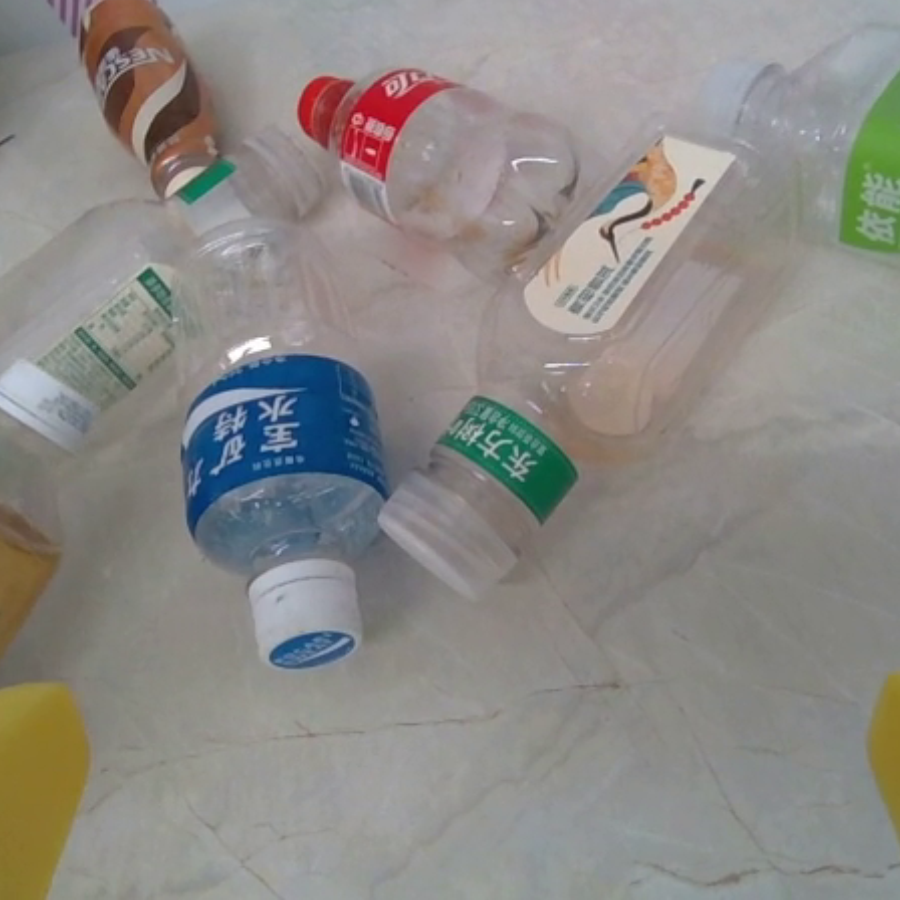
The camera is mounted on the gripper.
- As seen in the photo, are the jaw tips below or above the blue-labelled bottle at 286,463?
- Below.
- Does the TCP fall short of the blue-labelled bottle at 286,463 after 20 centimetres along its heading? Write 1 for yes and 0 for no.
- 0
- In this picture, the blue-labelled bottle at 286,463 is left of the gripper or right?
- Left.
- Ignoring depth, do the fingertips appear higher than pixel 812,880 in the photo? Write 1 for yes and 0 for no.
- 1.
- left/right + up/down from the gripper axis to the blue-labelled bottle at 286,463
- Left by 5.2 centimetres / down by 3.9 centimetres.
